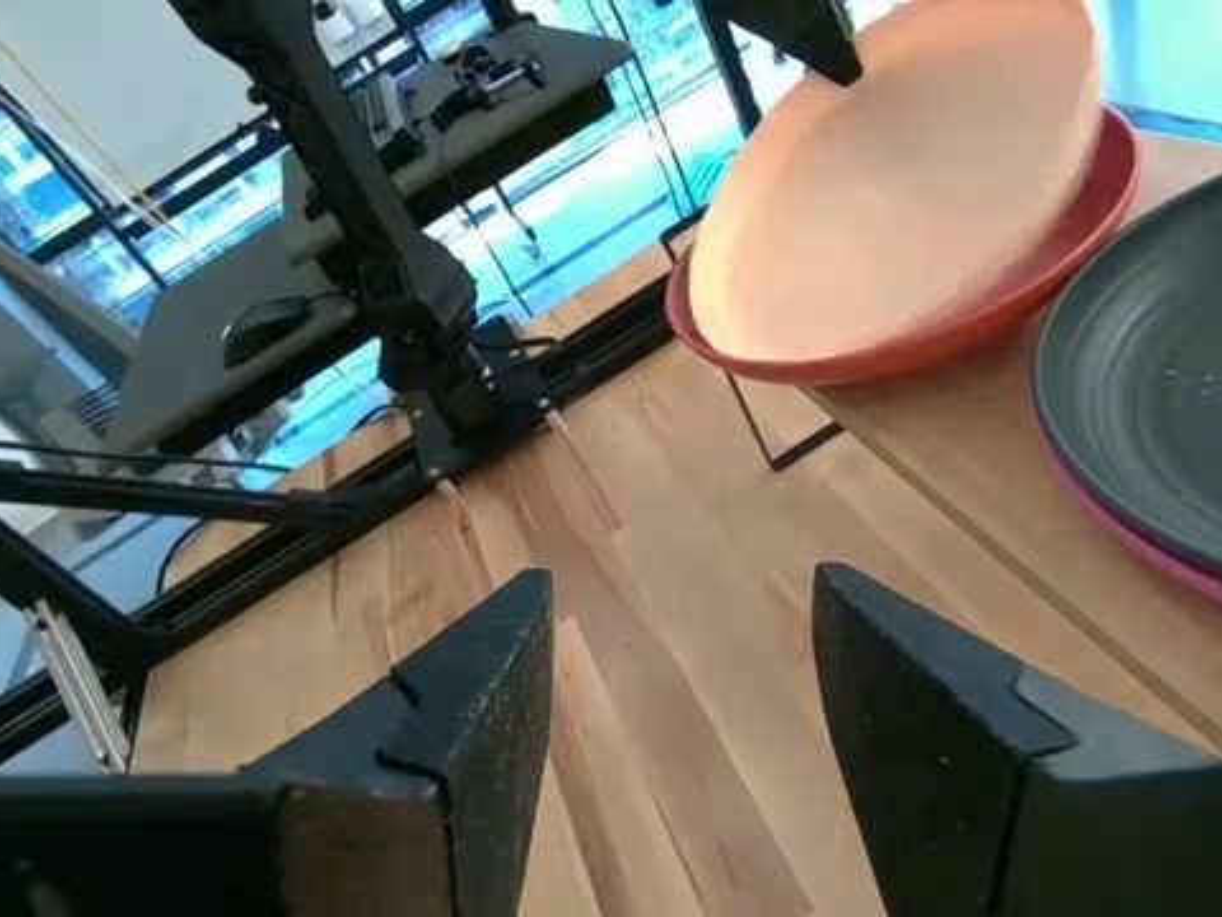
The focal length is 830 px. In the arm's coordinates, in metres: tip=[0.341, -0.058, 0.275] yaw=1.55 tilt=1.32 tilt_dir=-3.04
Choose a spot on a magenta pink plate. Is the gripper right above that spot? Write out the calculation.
Magenta pink plate: pixel (1202, 576)
Where the gripper would land: below the picture
Error right in the picture: about 0.094 m
Error up in the picture: about 0.069 m
Picture right, in the arm's axes = (cos(yaw), sin(yaw)) = (cos(1.55), sin(1.55)) = (0.021, 1.000)
Picture up, in the arm's axes = (-sin(yaw), cos(yaw)) = (-1.000, 0.021)
Move = error right * picture right + error up * picture up = 0.094 * (0.021, 1.000) + 0.069 * (-1.000, 0.021) = (-0.067, 0.095) m
New position = tip + move = (0.341, -0.058) + (-0.067, 0.095) = (0.274, 0.037) m
Length of the move = sqrt((-0.067)^2 + 0.095^2) = 0.116 m
Lined up (within 0.02 m)? 0.116 >= 0.02, so no
